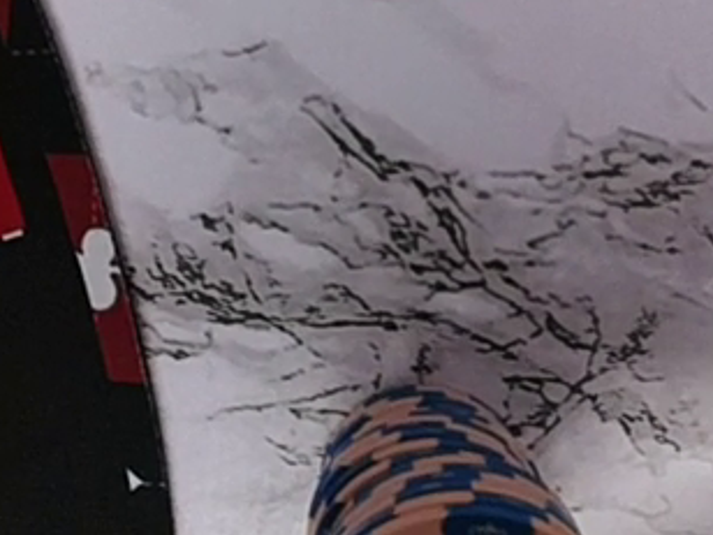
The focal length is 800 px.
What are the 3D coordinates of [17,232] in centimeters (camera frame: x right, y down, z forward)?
(-6.8, -0.6, 15.1)

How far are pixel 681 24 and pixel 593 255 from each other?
4.8 cm

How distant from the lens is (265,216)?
0.150 m

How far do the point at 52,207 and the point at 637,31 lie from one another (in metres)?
0.119

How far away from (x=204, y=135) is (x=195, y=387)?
0.160 ft

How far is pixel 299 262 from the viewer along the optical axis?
15.0 cm

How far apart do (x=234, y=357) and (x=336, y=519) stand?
0.051m

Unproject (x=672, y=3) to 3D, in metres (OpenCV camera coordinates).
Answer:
(0.061, -0.050, 0.139)

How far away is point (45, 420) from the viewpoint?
15.6 cm

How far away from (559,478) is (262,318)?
6.6 cm

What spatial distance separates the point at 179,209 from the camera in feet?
0.494

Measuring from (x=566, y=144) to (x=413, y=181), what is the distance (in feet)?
0.097

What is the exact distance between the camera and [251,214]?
0.150 meters

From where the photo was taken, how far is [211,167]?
149 millimetres

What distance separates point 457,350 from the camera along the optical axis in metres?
0.150

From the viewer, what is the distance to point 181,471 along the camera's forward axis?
157 millimetres

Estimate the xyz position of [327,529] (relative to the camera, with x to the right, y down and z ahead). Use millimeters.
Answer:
(-5, 38, 112)

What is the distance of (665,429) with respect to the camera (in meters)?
0.149
